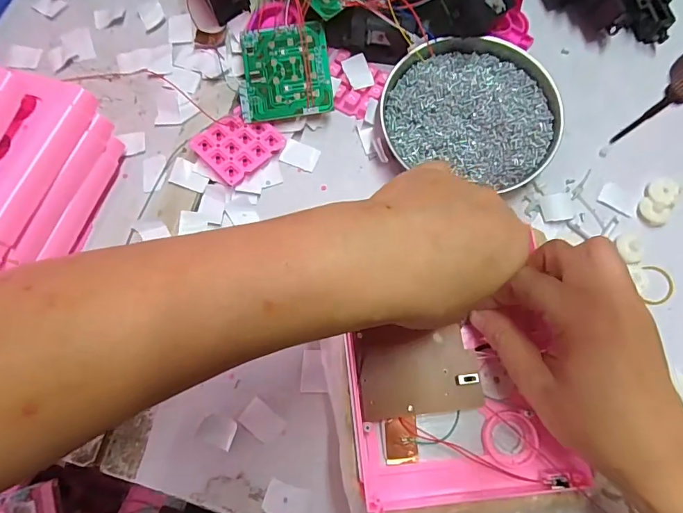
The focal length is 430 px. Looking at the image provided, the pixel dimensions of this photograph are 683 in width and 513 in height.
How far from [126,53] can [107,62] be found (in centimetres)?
1.8

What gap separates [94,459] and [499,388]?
0.28 metres

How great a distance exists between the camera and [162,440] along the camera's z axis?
0.987 feet

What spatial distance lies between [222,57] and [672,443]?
0.39 meters

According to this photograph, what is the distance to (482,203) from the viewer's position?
204mm

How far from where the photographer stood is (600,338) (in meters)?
0.20

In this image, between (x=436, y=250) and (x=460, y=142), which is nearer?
(x=436, y=250)

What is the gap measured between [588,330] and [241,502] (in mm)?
243

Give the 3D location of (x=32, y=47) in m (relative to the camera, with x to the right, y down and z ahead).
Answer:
(-0.270, -0.182, 0.372)

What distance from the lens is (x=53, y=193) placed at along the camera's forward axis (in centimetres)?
29.7

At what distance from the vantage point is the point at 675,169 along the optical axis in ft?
1.10

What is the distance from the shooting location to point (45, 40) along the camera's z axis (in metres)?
0.37

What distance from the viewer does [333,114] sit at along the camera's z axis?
0.35 m

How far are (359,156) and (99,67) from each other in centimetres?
23.6

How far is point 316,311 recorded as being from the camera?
157 mm

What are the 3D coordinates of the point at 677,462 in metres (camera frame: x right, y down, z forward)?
(0.153, 0.094, 0.194)

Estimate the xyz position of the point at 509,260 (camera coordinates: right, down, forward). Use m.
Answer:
(0.079, 0.002, 0.200)

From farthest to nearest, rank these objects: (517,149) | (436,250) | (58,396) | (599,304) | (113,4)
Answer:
(113,4), (517,149), (599,304), (436,250), (58,396)

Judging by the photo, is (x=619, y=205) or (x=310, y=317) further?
(x=619, y=205)

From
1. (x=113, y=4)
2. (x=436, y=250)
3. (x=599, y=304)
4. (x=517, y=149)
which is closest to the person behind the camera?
(x=436, y=250)

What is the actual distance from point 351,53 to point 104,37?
21.6cm

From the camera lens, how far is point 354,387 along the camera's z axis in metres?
0.26

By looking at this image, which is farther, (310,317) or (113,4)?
(113,4)
